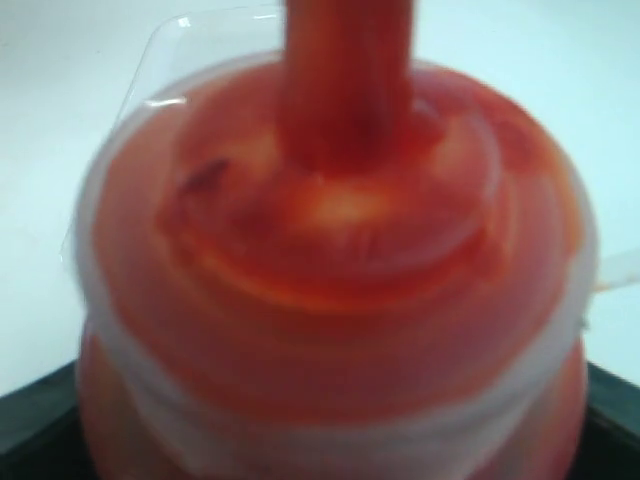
point x=422, y=24 distance from viewpoint - 14.0 in
camera-to-point x=593, y=318 distance - 8.1 in
depth separation point x=610, y=214 to point x=568, y=32 - 3.7 in
